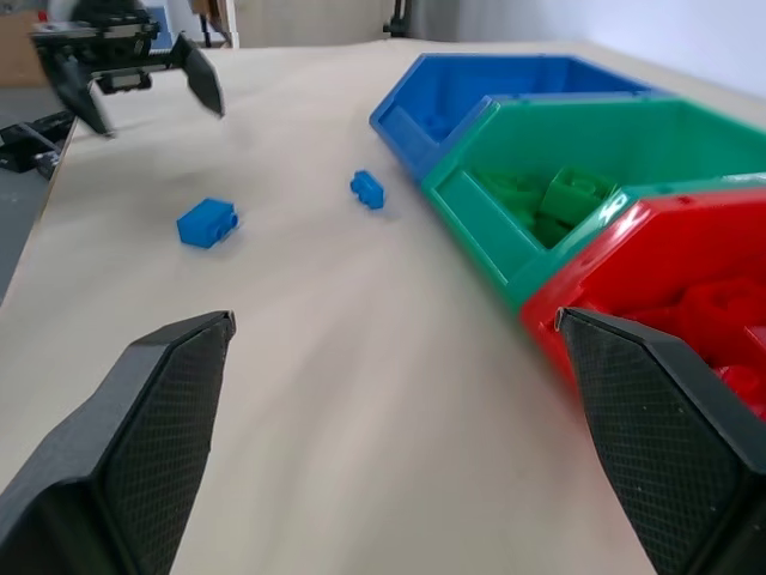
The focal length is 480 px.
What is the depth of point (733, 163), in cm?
27.3
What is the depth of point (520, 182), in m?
0.286
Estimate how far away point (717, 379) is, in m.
0.068
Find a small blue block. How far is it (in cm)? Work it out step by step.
Location: (213, 218)
Endpoints: (182, 242), (232, 205)
Size in the image = sqrt((232 - 182)^2 + (242 - 205)^2) = 62 px
Actual size: about 3.6 cm
Distance = focal length * actual size / size in the image = 480 * 3.6 / 62 = 27.9 cm
